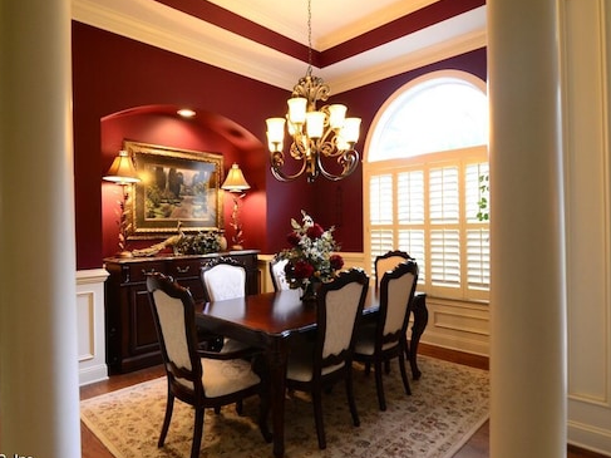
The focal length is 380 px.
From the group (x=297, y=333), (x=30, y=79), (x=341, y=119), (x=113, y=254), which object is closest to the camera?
(x=30, y=79)

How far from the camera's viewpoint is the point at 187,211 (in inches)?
185

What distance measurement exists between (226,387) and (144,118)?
3.32m

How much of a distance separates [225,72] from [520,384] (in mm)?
4202

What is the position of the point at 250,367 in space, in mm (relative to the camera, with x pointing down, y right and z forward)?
(892, -359, 2510)

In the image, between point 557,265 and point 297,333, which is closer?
point 557,265

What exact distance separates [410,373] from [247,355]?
74.8 inches

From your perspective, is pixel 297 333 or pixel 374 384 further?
pixel 374 384

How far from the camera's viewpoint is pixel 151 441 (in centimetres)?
245

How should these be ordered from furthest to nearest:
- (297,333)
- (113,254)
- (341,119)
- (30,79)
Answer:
1. (113,254)
2. (341,119)
3. (297,333)
4. (30,79)

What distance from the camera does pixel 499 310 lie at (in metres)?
1.37

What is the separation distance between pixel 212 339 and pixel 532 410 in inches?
93.5

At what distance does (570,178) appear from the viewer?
2363 mm

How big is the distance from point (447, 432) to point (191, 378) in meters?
1.68

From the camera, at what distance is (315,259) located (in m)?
3.04

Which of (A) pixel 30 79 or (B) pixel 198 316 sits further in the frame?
(B) pixel 198 316

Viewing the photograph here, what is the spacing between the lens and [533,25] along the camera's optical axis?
4.31 feet

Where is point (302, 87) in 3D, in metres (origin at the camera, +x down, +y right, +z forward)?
(-1.14, -0.02, 3.03)

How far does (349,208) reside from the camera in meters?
5.16

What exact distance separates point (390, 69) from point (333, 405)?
12.4 feet

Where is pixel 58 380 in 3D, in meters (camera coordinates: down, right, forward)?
(0.52, -0.85, 1.33)

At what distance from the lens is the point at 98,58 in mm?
3436

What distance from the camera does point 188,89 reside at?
4.07 meters
